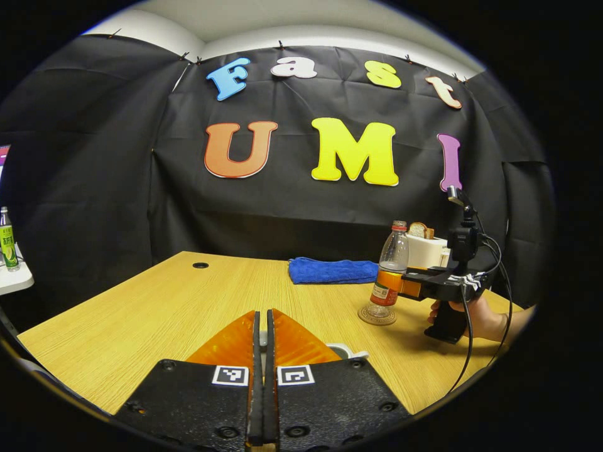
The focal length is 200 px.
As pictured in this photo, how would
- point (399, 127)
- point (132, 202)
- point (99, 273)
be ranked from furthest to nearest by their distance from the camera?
point (399, 127), point (132, 202), point (99, 273)

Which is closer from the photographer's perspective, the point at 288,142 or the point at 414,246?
the point at 414,246

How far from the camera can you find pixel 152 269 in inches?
16.80

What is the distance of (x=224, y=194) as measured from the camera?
0.704 meters

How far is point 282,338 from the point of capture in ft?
0.342

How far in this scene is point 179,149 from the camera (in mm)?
683

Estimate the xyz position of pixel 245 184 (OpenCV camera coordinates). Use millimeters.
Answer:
(-208, -180, 711)

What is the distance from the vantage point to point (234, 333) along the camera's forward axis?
0.348ft

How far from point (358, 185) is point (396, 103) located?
0.530 metres

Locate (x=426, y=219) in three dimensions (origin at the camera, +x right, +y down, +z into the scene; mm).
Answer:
(512, -31, 695)

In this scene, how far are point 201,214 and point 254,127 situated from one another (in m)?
0.467

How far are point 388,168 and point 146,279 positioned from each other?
0.885 metres

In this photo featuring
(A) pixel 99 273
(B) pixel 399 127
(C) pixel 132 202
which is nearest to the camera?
(A) pixel 99 273

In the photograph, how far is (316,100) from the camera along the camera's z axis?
2.321 ft

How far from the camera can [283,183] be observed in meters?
0.712

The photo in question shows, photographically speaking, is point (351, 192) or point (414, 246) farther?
point (351, 192)

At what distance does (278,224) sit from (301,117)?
513 millimetres

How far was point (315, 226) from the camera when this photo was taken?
2.322 feet

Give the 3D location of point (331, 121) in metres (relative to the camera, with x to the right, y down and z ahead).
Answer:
(0.142, -0.477, 0.701)

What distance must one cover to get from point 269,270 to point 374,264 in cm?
36.1

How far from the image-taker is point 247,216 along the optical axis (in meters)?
0.705

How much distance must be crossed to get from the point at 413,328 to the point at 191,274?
1.845ft
